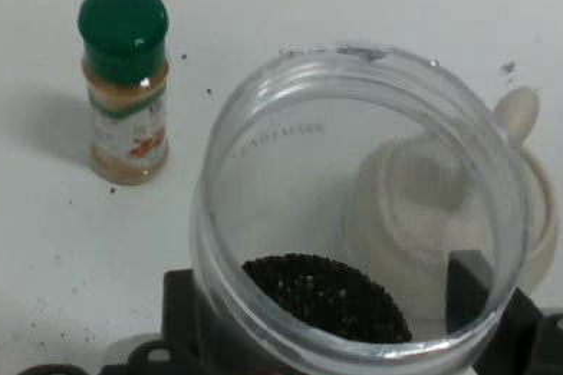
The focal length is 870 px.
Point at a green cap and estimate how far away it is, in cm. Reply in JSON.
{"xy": [121, 17], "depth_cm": 34.5}
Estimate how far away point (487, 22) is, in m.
0.487
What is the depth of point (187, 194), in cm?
42.5
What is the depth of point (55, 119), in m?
0.443
